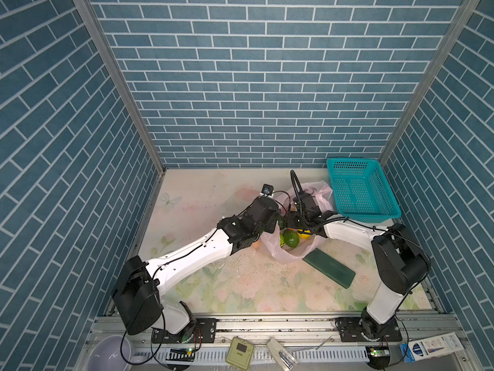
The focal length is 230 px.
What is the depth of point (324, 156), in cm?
122.4
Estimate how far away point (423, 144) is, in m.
0.935
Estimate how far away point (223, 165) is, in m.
1.285
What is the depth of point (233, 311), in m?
0.800
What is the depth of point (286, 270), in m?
0.886
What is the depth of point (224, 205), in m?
1.091
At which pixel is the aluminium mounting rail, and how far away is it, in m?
(328, 323), 0.785 m
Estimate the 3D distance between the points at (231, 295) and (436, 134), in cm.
97.7
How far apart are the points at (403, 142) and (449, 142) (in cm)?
27.9
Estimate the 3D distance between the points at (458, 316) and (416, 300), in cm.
12.4
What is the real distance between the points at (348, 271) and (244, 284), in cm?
39.7
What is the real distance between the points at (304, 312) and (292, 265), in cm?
16.7
